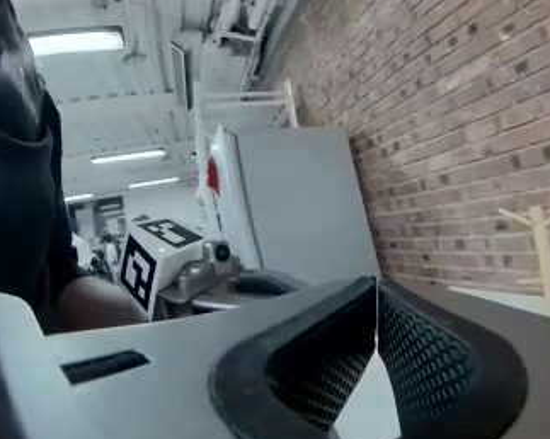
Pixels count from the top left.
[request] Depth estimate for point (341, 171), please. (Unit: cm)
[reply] 108.3 cm
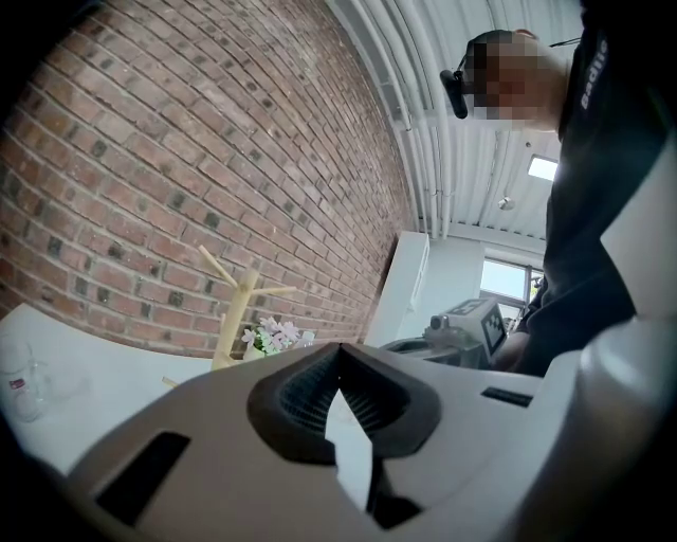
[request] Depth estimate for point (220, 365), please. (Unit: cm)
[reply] 17.1 cm
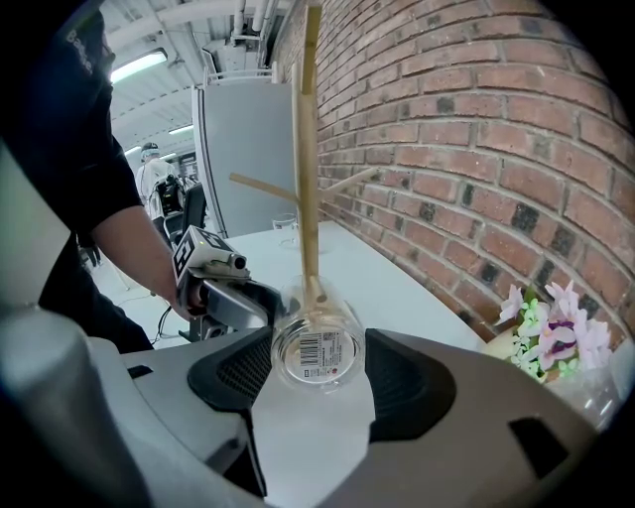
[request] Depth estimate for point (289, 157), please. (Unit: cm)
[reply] 77.6 cm
